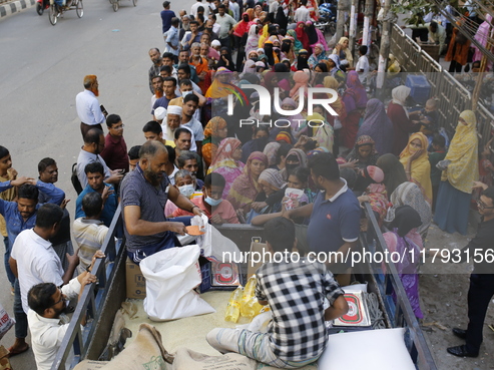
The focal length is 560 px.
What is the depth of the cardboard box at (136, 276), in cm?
409.0
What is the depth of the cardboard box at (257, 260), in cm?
405.9
